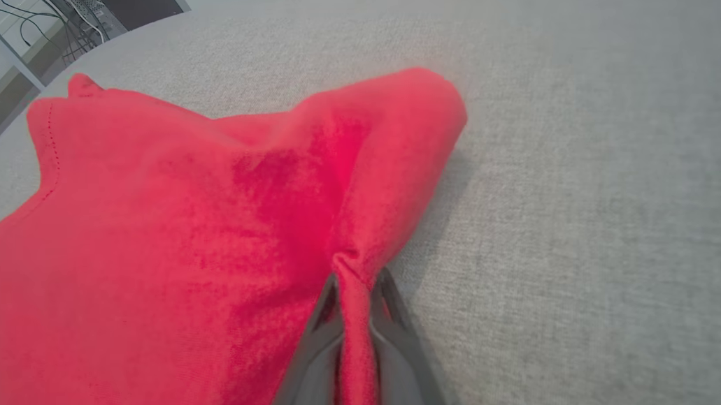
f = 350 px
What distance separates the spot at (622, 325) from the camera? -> About 7.4 centimetres
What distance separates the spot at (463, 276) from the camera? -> About 9.1 centimetres
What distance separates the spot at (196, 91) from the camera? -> About 22.5 centimetres
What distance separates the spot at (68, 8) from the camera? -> About 125.6 centimetres
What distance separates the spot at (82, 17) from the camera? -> About 128.6 centimetres
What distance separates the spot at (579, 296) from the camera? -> About 8.0 centimetres
